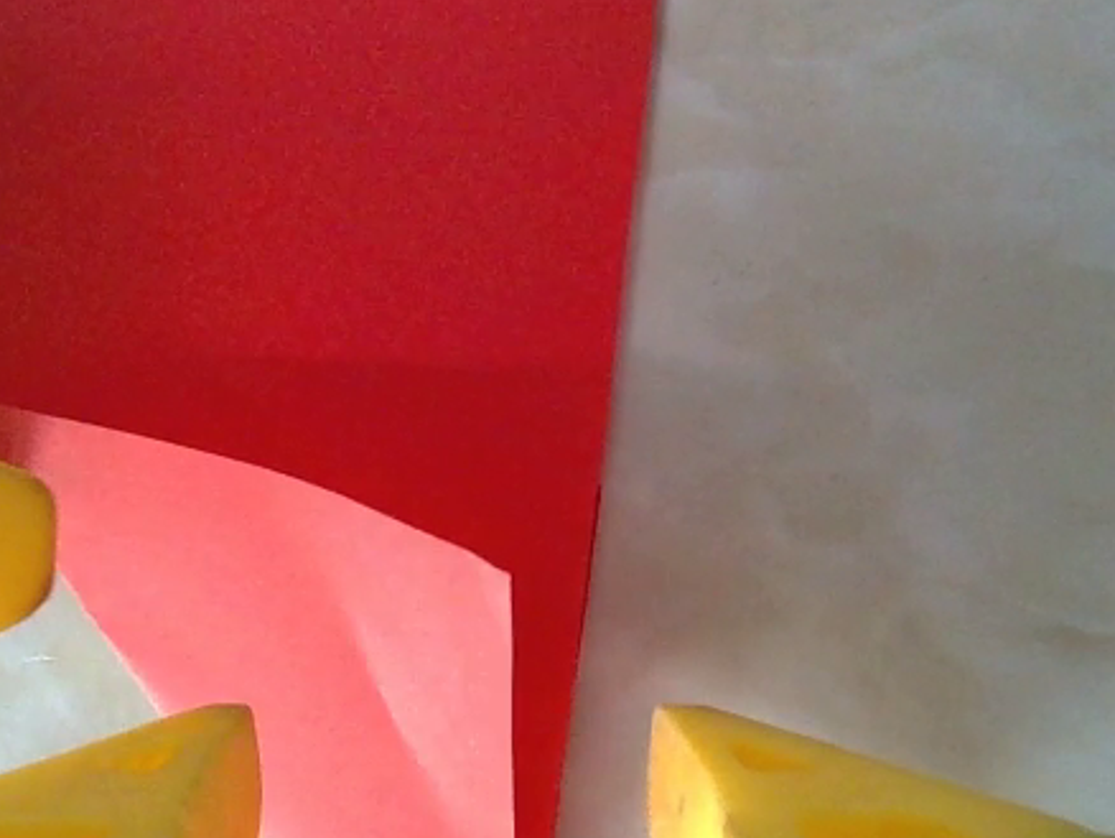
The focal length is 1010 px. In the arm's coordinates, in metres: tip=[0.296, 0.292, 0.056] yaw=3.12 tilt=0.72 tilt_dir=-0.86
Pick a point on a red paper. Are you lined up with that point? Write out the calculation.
Red paper: pixel (309, 49)
Spot straight below the gripper: (628, 662)
Offset right in the image ≈ -0.048 m
Offset up in the image ≈ 0.090 m
Image right, in the arm's axes = (cos(yaw), sin(yaw)) = (cos(3.12), sin(3.12)) = (-1.000, 0.022)
Image up, in the arm's axes = (-sin(yaw), cos(yaw)) = (-0.022, -1.000)
Move = offset right × image right + offset up × image up = -0.048 × (-1.000, 0.022) + 0.090 × (-0.022, -1.000) = (0.046, -0.091) m
New position = tip + move = (0.296, 0.292) + (0.046, -0.091) = (0.342, 0.201) m
Length of the move = √(0.046² + (-0.091)²) = 0.102 m
Lined up (within 0.02 m)? 0.102 ≥ 0.02, so no
